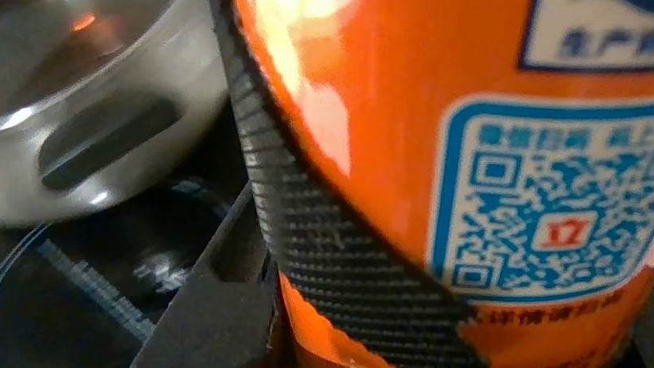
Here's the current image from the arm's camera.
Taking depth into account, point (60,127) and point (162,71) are 6.8 centimetres apart.
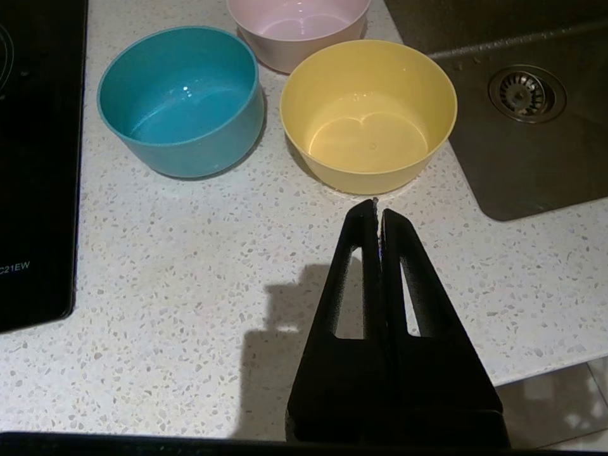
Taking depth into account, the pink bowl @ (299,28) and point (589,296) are 32.6 centimetres apart.
